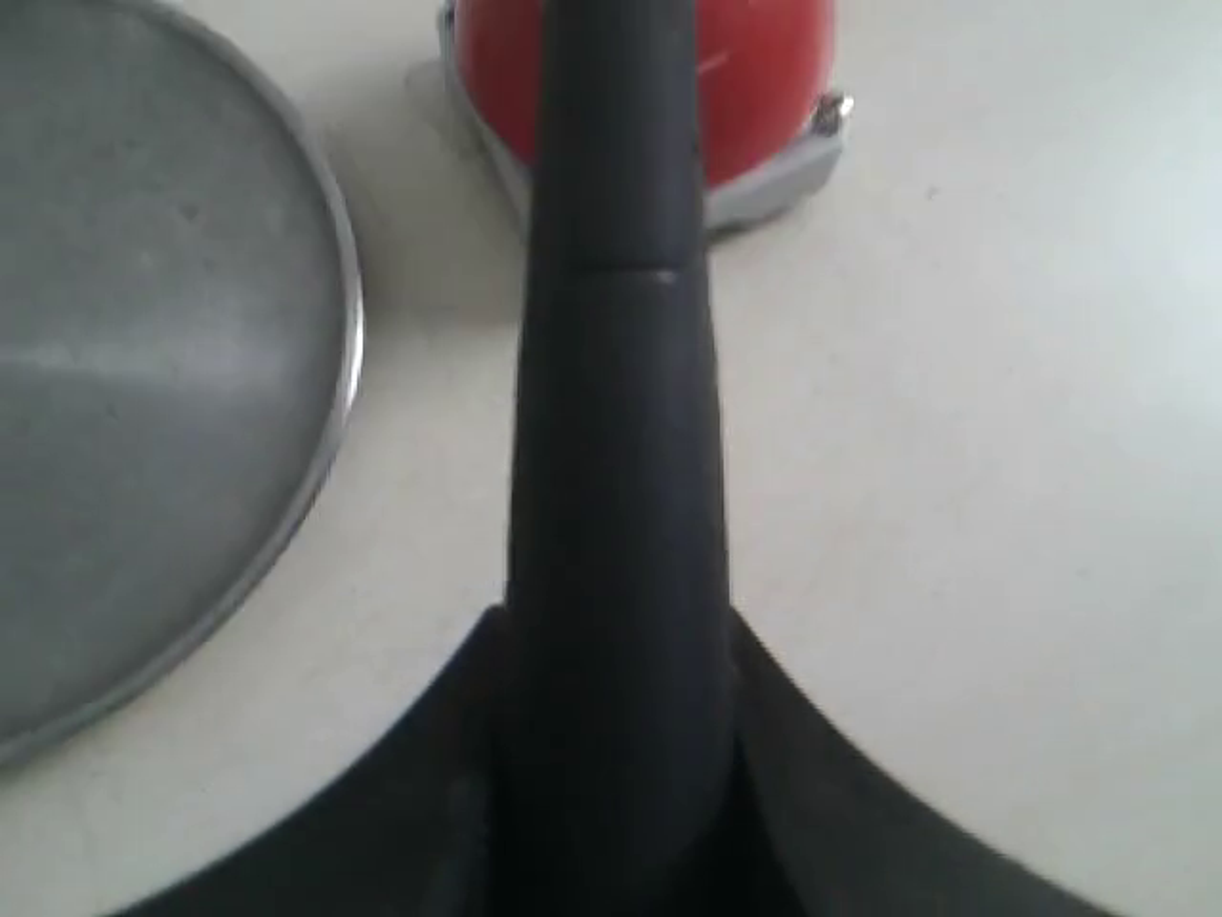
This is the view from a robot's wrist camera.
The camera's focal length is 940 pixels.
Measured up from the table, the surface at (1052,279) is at 0 centimetres.
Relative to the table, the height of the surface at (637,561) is 16 centimetres.
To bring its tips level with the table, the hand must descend 11 centimetres.
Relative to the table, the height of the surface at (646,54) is 16 centimetres.
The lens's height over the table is 24 centimetres.
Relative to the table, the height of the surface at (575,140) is 16 centimetres.
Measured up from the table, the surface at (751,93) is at 6 centimetres.
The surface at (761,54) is 6 centimetres above the table.
